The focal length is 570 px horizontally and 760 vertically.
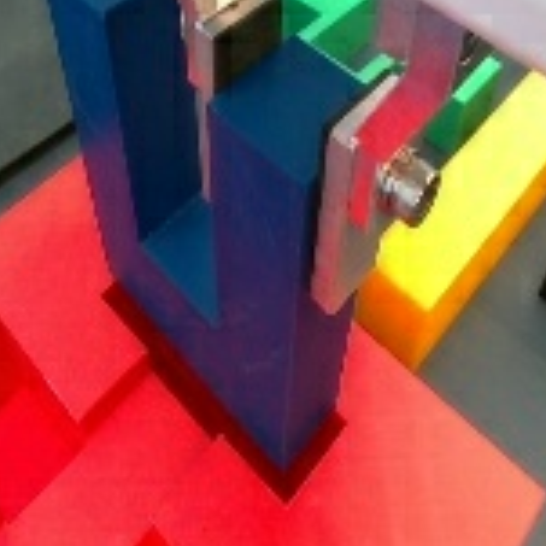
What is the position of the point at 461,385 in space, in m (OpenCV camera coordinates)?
(0.091, 0.041, 0.277)

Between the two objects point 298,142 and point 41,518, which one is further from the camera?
point 41,518

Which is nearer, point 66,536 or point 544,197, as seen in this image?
point 66,536

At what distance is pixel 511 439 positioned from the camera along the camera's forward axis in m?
0.262

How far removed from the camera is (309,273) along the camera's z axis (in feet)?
0.460

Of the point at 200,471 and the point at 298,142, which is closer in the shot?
the point at 298,142

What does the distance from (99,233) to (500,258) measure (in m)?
0.216

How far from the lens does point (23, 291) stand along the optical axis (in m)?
0.233

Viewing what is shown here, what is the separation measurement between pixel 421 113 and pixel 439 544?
0.115m

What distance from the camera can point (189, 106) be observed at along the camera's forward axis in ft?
0.640

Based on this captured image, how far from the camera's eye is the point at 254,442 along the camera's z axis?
0.205 m

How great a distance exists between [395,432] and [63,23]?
149 millimetres

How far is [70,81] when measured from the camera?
0.189m

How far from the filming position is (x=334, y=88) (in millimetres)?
141

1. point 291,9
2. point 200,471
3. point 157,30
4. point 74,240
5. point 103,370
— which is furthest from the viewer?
point 291,9

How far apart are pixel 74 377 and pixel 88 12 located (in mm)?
101

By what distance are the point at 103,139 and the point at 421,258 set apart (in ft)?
0.496

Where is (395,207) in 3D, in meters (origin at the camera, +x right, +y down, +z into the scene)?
(0.025, -0.010, 0.119)

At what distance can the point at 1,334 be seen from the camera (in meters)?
0.235

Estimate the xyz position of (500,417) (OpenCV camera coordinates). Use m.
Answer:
(0.108, 0.052, 0.268)

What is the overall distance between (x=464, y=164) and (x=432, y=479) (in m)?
0.155

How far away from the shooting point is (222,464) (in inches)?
7.62

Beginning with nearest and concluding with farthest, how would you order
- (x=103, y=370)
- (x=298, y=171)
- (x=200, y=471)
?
1. (x=298, y=171)
2. (x=200, y=471)
3. (x=103, y=370)
